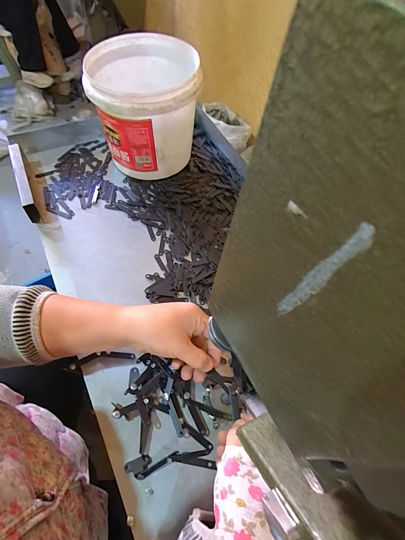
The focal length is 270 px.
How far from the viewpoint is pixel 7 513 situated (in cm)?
17.3

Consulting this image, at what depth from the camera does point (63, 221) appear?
1.552ft

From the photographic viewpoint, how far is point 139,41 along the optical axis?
1.673 ft

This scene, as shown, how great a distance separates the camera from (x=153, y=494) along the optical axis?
0.888ft

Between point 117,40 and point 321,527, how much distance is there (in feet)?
2.158

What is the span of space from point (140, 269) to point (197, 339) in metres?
0.169

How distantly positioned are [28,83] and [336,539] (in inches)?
101.57

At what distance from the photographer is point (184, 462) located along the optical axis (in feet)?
0.953

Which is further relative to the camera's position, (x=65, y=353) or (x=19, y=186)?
(x=19, y=186)

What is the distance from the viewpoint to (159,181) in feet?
1.805

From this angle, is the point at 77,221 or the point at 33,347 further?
the point at 77,221

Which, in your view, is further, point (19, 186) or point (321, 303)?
point (19, 186)

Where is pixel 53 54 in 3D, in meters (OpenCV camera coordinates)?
(-0.982, -1.376, 1.868)

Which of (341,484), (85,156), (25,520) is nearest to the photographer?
(341,484)

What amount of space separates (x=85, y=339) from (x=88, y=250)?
204 mm

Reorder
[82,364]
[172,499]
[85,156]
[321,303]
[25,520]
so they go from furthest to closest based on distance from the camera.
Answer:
[85,156] > [82,364] > [172,499] > [25,520] > [321,303]

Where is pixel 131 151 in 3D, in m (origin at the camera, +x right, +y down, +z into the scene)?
(-0.130, -0.204, 0.498)

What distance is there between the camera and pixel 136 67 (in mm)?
535

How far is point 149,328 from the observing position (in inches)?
10.83

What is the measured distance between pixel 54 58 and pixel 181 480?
2.442 metres

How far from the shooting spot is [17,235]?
4.724 ft

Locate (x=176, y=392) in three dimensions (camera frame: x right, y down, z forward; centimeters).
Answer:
(-3.5, 15.9, 33.0)

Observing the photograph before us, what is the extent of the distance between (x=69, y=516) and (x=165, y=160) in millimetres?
522
